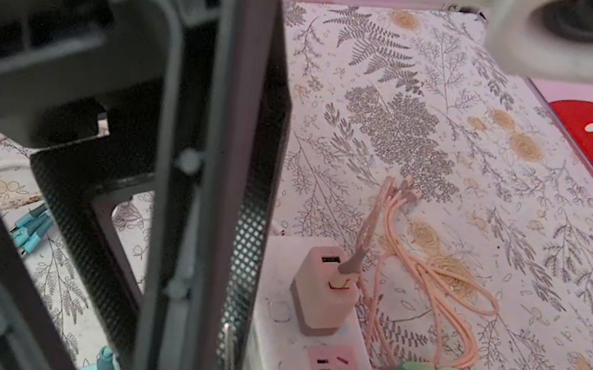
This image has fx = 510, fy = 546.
[INFO] range the spot at pixel <77, 63> to the spot at pixel <303, 300> (inches): 11.6
[INFO] Euclidean distance the spot at pixel <399, 53> to the spot at pixel <304, 143> (inches): 8.6
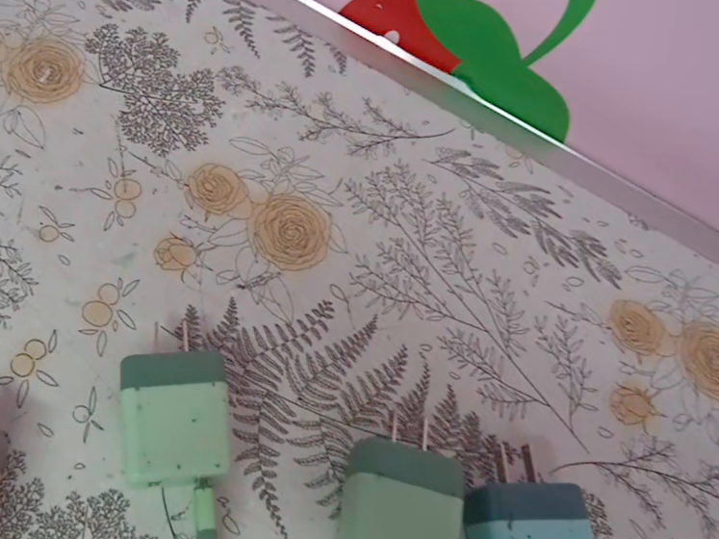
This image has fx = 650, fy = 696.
[INFO] range the spot at pixel <552, 325> to the spot at pixel <432, 298> (inches): 2.4
[INFO] Euclidean distance the spot at pixel <134, 335> to the spot at pixel <72, 233> (inches): 2.1
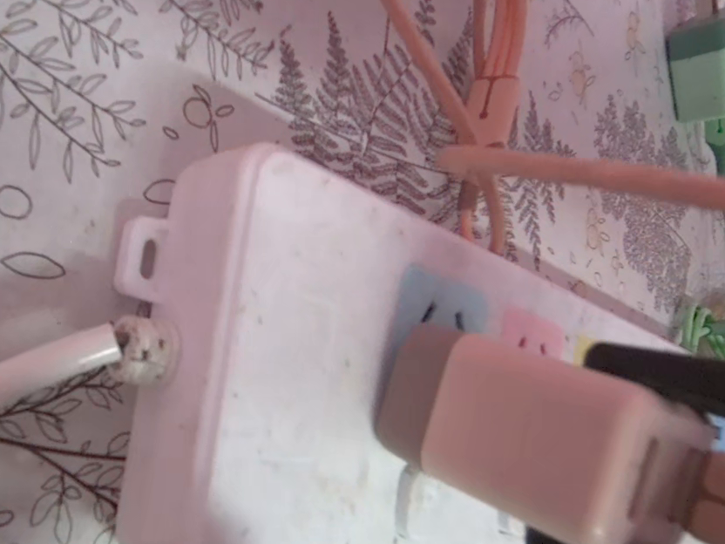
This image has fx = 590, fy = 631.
[INFO] range the spot at pixel <484, 82> to the spot at pixel <386, 405> (inches): 4.6
[INFO] Euclidean distance the spot at pixel <407, 146> to the spot at pixel <125, 119> (inches): 3.6
